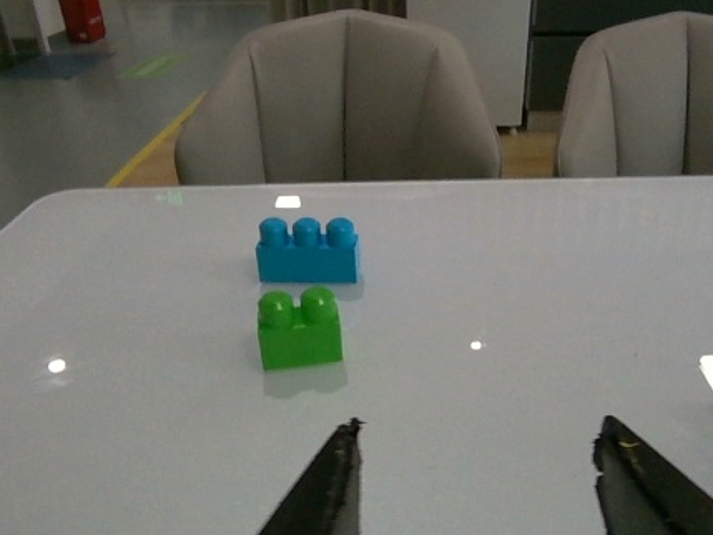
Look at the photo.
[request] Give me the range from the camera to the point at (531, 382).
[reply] About 50.3 centimetres.
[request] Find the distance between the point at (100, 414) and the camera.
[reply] About 50.0 centimetres.
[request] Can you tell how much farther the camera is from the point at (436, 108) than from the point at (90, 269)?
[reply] About 28.9 centimetres.
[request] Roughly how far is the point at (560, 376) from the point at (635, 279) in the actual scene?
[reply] About 18.4 centimetres.
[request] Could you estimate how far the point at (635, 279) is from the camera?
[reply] About 63.2 centimetres.
